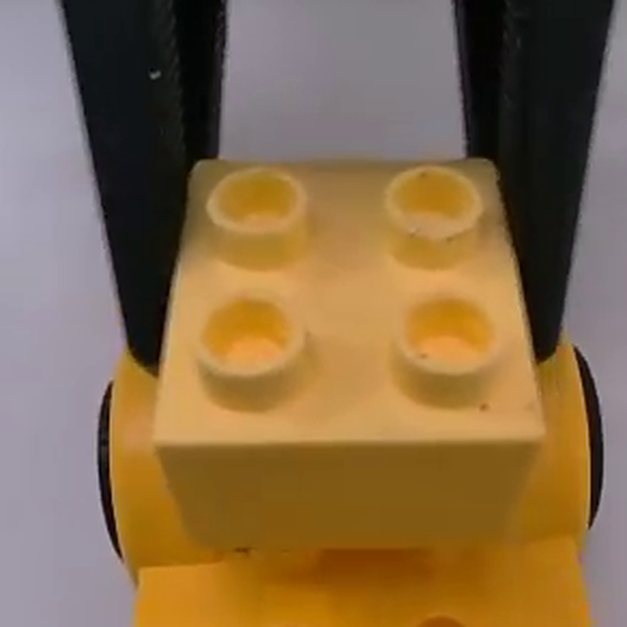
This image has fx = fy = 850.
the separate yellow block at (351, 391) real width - 31 mm
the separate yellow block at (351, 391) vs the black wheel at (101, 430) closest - the separate yellow block
